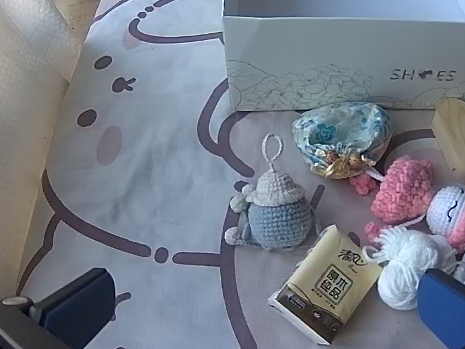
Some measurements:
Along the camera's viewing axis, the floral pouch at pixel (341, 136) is 39.7 cm out.
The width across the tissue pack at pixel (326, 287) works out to 7.4 cm.
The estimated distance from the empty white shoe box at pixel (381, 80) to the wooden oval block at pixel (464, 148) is 9.9 cm.
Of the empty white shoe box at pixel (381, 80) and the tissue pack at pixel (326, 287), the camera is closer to the tissue pack.
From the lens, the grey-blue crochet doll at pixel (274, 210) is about 33.9 cm away.
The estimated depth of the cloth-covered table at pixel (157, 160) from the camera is 42.6 cm.
